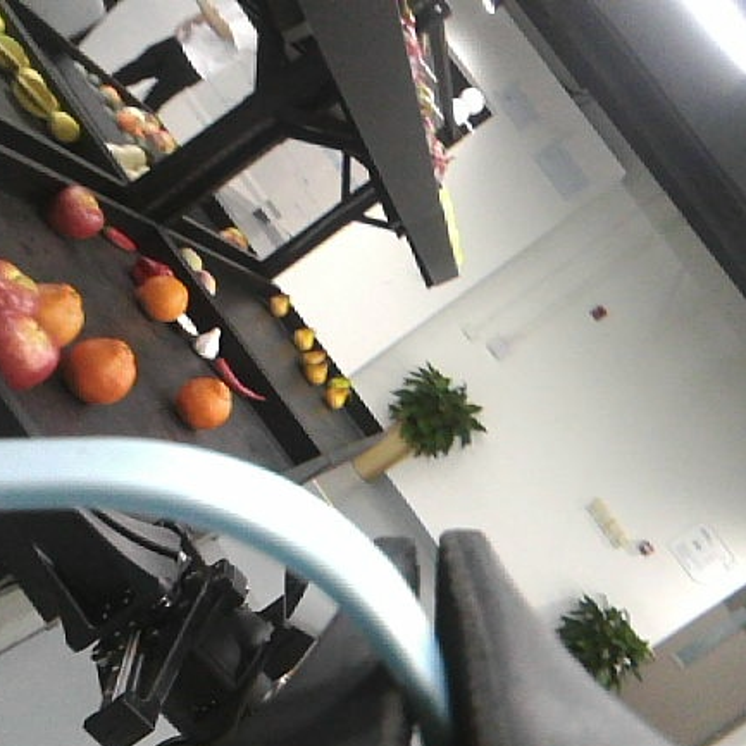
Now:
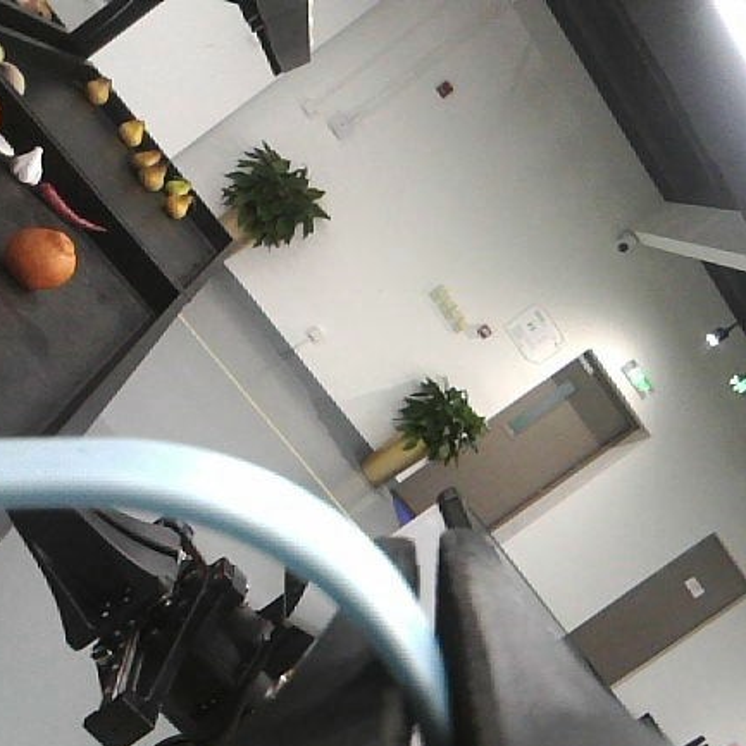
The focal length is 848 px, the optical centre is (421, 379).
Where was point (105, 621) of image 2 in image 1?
moved
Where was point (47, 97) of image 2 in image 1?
[238, 307]
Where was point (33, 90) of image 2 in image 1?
[226, 298]
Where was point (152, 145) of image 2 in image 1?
[319, 348]
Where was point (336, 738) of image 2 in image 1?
on the gripper
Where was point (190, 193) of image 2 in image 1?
[348, 388]
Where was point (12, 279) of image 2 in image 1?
[179, 419]
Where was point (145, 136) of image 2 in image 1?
[315, 342]
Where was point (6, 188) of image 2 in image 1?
[187, 358]
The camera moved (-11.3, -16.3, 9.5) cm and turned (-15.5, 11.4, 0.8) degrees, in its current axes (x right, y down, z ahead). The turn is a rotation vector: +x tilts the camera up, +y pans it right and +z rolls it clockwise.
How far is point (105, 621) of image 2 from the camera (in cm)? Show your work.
In image 1: it moved, so can't triangulate
Depth ≈ 41.5 cm
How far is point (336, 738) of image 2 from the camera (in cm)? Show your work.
In image 1: it moves with the camera, so can't triangulate
Depth ≈ 7.0 cm
